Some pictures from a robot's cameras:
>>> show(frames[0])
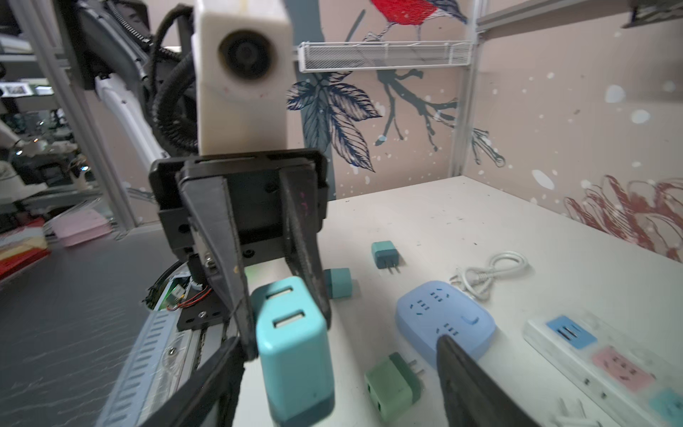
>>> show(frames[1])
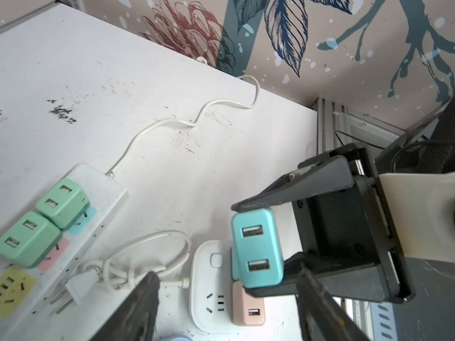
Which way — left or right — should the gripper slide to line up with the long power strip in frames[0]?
right
